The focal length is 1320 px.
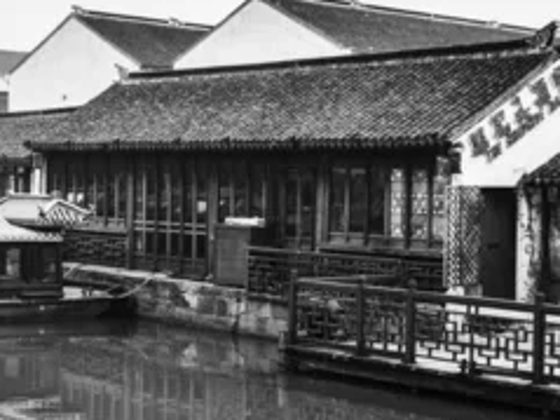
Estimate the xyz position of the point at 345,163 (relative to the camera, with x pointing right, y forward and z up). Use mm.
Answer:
(1032, 21132, 739)

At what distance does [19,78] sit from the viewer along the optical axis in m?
37.3

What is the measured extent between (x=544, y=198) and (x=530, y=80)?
1.80 meters

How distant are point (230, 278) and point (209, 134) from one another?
2675 mm

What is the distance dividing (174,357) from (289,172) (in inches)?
175

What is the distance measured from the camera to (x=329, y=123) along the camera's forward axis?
21.3 metres

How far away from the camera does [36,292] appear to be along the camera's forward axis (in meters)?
23.0

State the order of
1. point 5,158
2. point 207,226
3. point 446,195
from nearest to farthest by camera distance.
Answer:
1. point 446,195
2. point 207,226
3. point 5,158

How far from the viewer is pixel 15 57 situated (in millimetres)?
65961

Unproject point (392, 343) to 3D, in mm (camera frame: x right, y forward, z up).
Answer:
(1426, 16907, -1701)

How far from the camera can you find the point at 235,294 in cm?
2185

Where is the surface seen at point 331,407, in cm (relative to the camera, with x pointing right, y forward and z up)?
(58, 1495, -223)

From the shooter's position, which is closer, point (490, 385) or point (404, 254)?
point (490, 385)

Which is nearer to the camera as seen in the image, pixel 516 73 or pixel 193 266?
pixel 516 73

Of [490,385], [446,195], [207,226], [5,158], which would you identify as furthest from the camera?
[5,158]

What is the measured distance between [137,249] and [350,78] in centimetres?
561

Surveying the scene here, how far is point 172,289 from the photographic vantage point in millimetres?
23384

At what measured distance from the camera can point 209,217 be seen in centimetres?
2380

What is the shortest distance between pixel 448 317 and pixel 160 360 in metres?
4.60

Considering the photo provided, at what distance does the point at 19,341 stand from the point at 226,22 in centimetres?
1279

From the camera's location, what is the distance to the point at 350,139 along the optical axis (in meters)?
20.3

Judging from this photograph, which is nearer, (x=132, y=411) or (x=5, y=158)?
(x=132, y=411)

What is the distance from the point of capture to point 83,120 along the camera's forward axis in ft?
91.8
